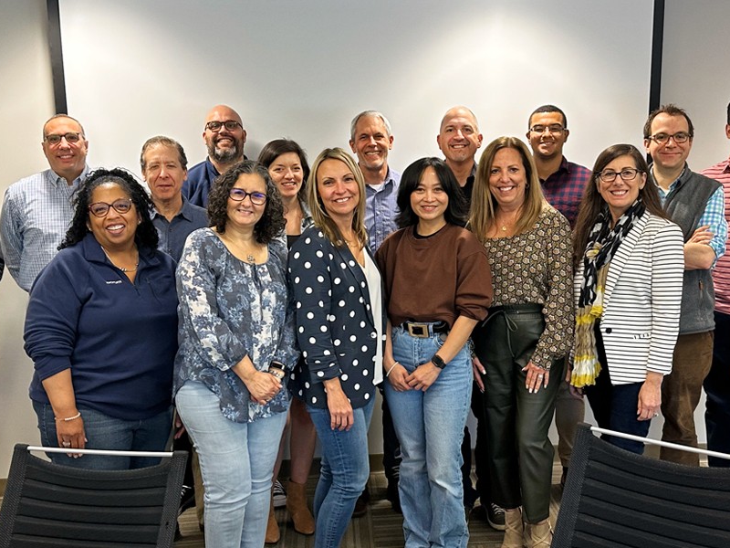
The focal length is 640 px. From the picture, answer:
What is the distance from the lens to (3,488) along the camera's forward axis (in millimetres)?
3172

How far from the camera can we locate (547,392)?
237cm

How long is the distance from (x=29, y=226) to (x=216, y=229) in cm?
125

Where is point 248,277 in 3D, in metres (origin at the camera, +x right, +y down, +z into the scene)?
(-0.36, 0.01, 1.96)

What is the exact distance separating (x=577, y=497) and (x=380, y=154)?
74.0 inches

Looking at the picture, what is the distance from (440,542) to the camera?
2.30m

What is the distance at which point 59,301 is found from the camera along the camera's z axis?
186 cm

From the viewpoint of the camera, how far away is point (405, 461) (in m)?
2.34

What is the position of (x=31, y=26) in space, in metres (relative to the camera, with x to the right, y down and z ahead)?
(-1.62, -1.20, 3.01)

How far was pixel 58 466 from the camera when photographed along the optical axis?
4.88 feet

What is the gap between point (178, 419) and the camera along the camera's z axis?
260 cm

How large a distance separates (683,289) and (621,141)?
3.72ft

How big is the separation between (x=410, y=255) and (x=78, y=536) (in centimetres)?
134

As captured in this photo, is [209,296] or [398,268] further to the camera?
[398,268]

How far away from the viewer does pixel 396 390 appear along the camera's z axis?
227 cm

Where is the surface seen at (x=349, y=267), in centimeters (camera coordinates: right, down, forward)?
(-5, -2, 209)

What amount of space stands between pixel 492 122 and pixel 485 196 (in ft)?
3.41

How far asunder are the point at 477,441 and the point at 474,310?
0.85 metres

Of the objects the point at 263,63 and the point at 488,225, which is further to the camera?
the point at 263,63

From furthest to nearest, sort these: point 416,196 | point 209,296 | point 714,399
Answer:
point 714,399 → point 416,196 → point 209,296

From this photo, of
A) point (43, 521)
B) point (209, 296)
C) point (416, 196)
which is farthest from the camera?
point (416, 196)

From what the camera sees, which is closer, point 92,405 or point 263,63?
point 92,405

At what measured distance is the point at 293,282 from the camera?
80.2 inches
